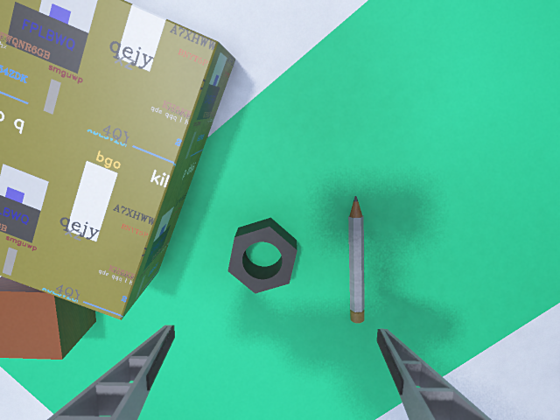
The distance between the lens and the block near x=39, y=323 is 22.5 centimetres.
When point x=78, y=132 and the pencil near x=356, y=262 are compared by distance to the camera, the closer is point x=78, y=132.
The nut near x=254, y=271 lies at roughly 24.9 centimetres from the camera.
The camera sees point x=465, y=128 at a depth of 23.7 centimetres.
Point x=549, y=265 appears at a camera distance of 25.8 centimetres.
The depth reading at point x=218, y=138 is 24.0 centimetres.
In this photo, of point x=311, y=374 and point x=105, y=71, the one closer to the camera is point x=105, y=71.
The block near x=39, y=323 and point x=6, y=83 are 13.2 centimetres apart.
